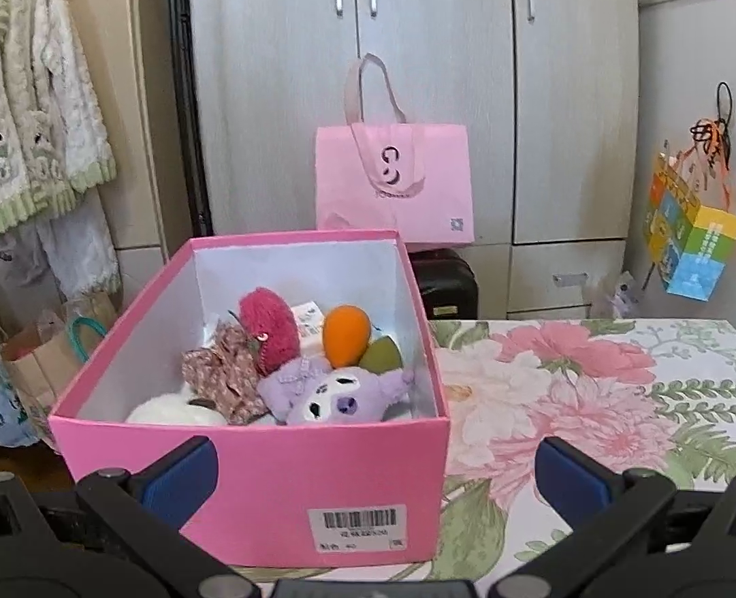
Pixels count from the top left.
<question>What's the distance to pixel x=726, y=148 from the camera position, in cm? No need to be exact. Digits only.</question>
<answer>77</answer>
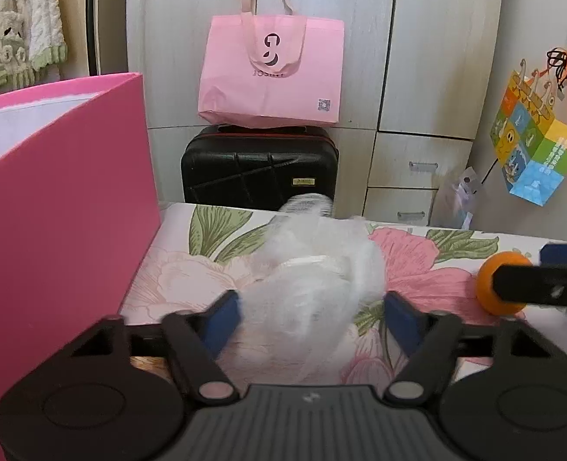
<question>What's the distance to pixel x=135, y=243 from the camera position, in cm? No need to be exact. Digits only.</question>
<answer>19</answer>
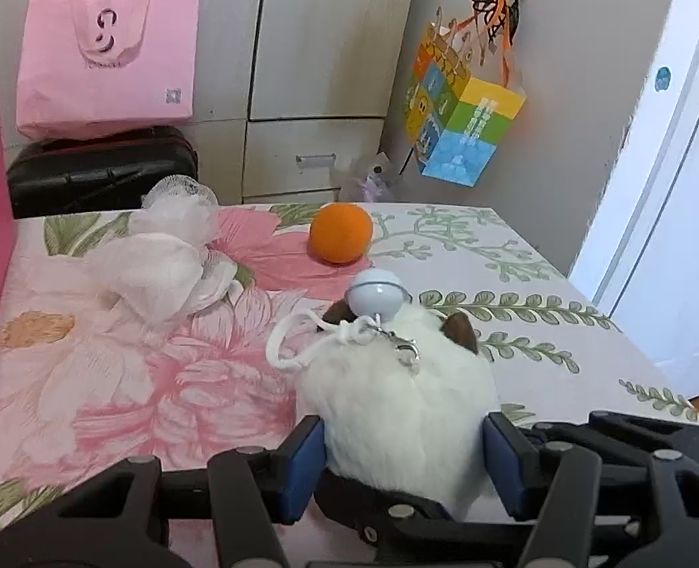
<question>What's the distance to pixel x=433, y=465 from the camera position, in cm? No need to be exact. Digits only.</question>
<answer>13</answer>
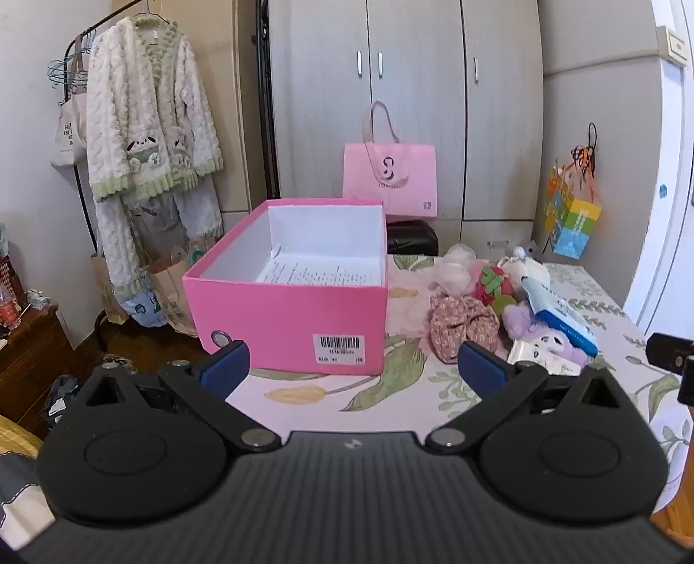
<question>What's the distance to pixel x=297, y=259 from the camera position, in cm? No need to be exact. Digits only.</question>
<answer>57</answer>
